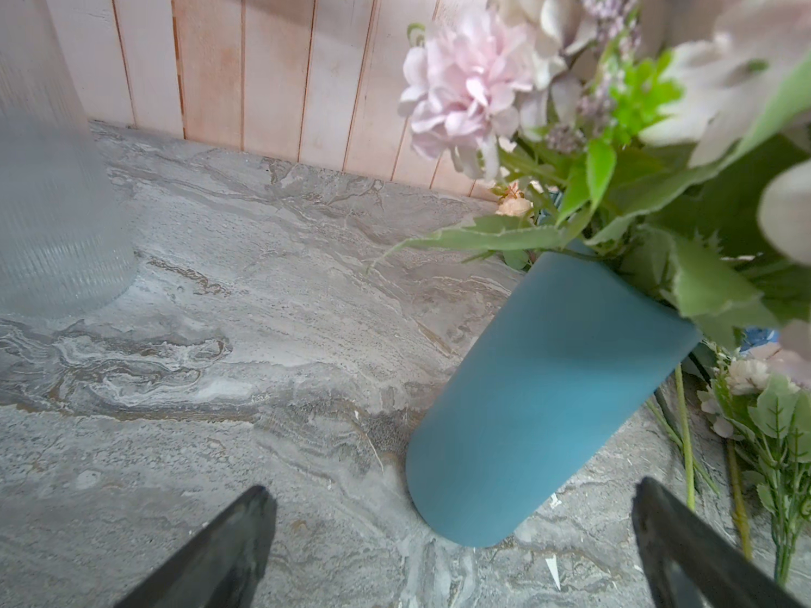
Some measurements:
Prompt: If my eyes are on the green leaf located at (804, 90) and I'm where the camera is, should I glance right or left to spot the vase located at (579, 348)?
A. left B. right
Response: A. left

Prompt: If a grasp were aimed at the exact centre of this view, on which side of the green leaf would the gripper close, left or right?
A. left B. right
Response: A. left

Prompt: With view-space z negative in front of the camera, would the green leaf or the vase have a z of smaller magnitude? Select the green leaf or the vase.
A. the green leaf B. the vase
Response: A. the green leaf

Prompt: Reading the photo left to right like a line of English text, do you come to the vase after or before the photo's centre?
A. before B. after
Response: B. after

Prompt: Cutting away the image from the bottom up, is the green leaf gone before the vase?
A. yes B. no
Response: B. no

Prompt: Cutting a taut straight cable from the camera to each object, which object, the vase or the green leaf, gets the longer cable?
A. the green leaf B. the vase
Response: B. the vase

